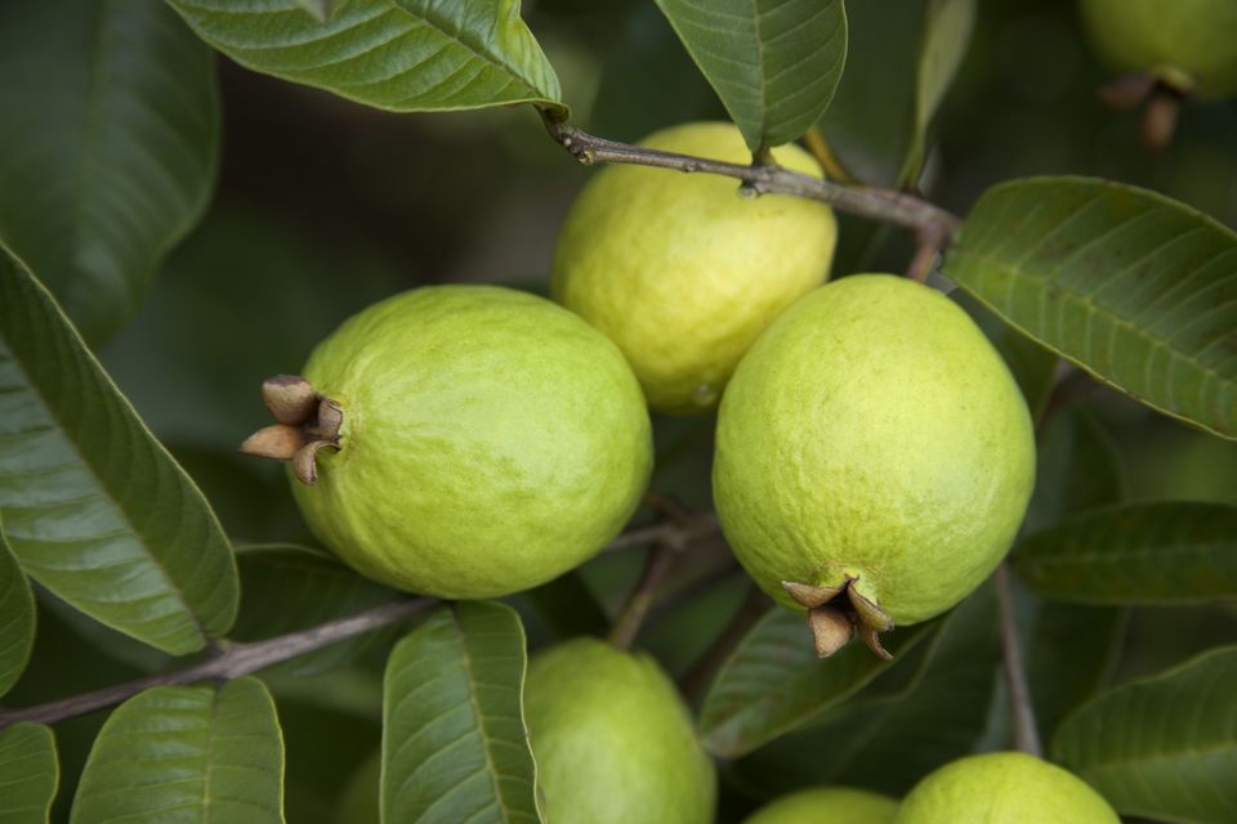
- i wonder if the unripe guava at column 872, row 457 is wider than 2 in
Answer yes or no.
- Yes
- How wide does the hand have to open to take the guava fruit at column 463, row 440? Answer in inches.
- Roughly 2.4 in
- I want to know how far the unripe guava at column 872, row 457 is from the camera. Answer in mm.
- Roughly 377 mm
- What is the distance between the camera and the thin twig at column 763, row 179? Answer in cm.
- Roughly 41.3 cm
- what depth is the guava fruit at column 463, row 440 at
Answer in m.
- Roughly 0.389 m
